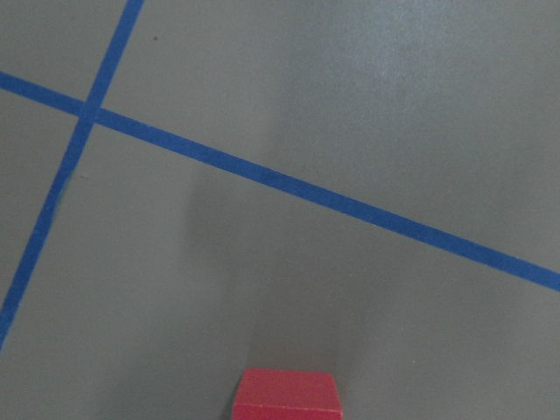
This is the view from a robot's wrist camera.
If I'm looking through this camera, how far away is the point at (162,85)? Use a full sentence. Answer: The estimated depth of the point at (162,85) from the camera is 9.1 in.
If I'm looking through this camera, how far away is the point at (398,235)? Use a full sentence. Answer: The estimated depth of the point at (398,235) from the camera is 8.9 in.
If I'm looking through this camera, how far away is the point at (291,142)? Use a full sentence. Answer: The estimated depth of the point at (291,142) from the camera is 9.0 in.
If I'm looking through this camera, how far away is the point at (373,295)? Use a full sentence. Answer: The estimated depth of the point at (373,295) from the camera is 8.8 in.
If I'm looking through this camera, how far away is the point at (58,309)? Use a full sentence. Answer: The estimated depth of the point at (58,309) from the camera is 9.0 in.
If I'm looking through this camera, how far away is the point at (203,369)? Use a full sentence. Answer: The estimated depth of the point at (203,369) from the camera is 8.9 in.
